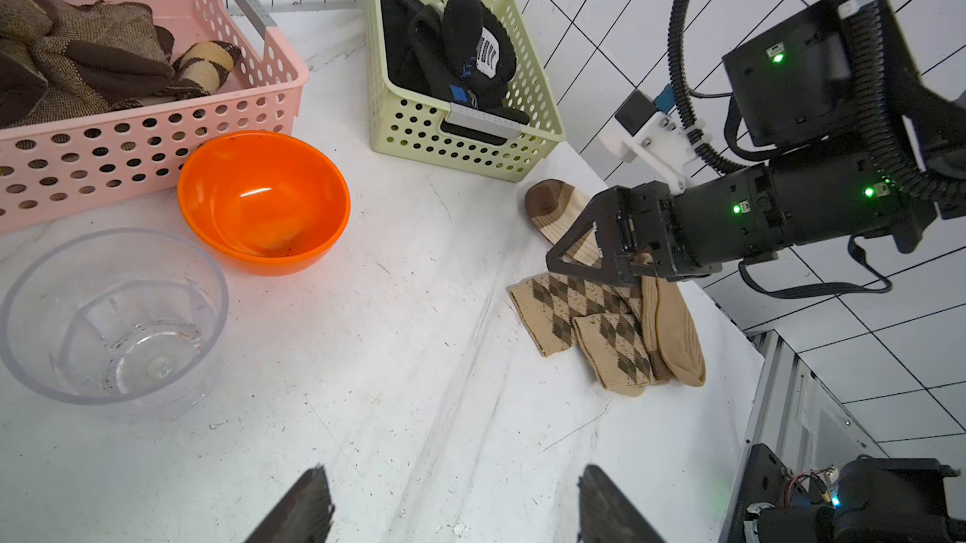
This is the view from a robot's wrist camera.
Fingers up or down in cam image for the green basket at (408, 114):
Up.
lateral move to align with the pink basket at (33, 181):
246 millimetres left.
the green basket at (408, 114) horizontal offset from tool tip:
30 millimetres left.
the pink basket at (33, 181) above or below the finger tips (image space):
Above.
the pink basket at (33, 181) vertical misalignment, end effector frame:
27 millimetres up.
